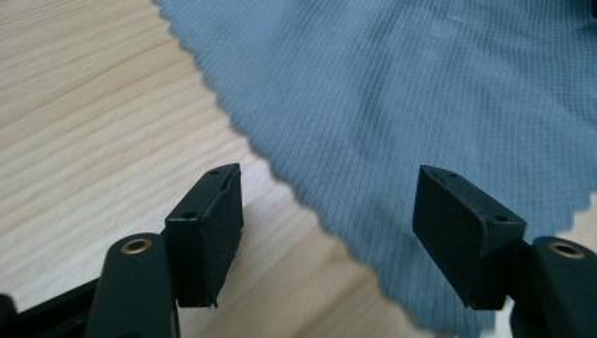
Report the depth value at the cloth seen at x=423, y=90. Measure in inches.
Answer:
5.4 inches.
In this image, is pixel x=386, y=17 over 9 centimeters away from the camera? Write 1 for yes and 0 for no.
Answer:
1
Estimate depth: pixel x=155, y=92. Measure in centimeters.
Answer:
13.0 centimeters.
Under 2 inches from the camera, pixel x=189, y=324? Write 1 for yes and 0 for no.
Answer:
0
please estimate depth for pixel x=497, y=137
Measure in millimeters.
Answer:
128 millimeters.
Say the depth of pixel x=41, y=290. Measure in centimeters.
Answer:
9.0 centimeters.
